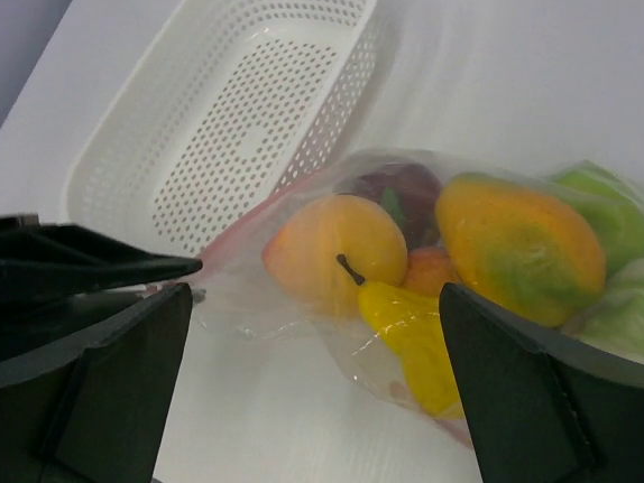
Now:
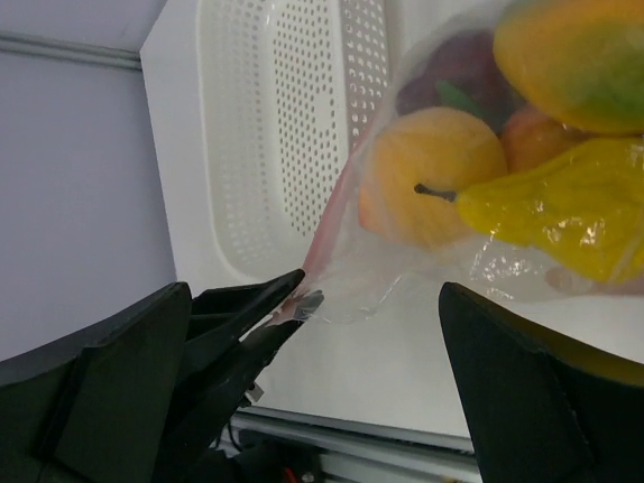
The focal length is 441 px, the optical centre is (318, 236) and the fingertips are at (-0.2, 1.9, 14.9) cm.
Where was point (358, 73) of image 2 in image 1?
[313, 136]
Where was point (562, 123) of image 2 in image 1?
[463, 276]
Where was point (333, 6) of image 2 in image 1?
[333, 75]
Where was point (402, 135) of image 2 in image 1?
[356, 208]
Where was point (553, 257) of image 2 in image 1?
[406, 374]
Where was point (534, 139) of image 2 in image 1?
[432, 276]
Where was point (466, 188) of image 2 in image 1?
[375, 281]
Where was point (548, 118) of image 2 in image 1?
[452, 266]
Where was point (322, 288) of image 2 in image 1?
[207, 290]
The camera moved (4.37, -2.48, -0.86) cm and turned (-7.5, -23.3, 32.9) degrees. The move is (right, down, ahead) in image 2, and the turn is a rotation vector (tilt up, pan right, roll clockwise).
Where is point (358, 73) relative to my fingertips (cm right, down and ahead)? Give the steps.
Match in image 1: (313, 136)
Lens distortion: small
With the camera's turn undone = (313, 136) rotated by (7.5, 23.3, -32.9) degrees = (416, 36)
Parallax in x = 416 - 358 = 58 px
Pixels from centre = 416 - 318 = 98 px
Depth = (focal length * move right - pixels from centre * move ahead) / parallax = (441 * 4.37 - 98 * (-0.86)) / 58 = (1927.17 - (-84.28)) / 58 = 2011.45 / 58 = 34.7 cm
Right of the camera ~ 3.1 cm
Down from the camera ~ -13.0 cm
From the fingertips = (right, down, depth) - fingertips = (3.1, -13.0, 34.7) - (-0.2, 1.9, 14.9) = (3.3, -14.9, 19.8) cm
Would closing now pinch that exact spot? no
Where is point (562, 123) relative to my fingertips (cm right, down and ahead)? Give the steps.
Match in image 1: (463, 276)
Lens distortion: small
With the camera's turn undone = (463, 276) rotated by (7.5, 23.3, -32.9) degrees = (679, 54)
Parallax in x = 679 - 562 = 117 px
Pixels from centre = 679 - 318 = 361 px
Depth = (focal length * move right - pixels from centre * move ahead) / parallax = (441 * 4.37 - 361 * (-0.86)) / 117 = (1927.17 - (-310.46)) / 117 = 2237.63 / 117 = 19.1 cm
Right of the camera ~ 10.7 cm
Down from the camera ~ -5.0 cm
From the fingertips = (right, down, depth) - fingertips = (10.7, -5.0, 19.1) - (-0.2, 1.9, 14.9) = (10.9, -6.9, 4.2) cm
Would closing now pinch that exact spot? no
